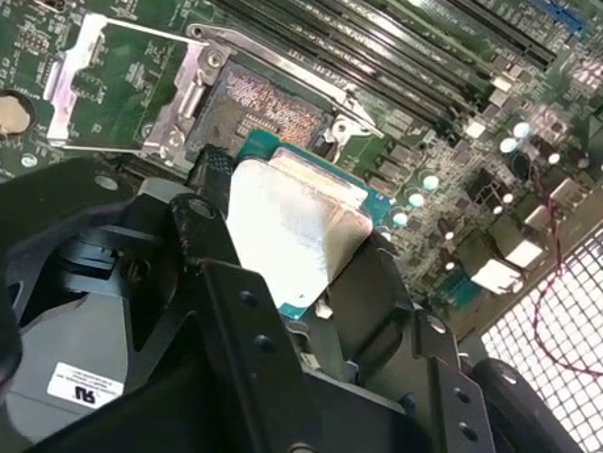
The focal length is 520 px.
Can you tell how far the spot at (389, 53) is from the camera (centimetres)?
24.7 cm.
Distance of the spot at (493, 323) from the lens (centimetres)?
29.9 cm.
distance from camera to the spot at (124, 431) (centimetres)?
6.1 cm.
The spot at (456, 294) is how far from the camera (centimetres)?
32.5 cm.
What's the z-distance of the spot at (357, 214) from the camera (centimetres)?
14.4 cm.
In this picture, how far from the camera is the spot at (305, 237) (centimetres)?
14.7 cm.
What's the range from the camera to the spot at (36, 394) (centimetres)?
19.4 cm.
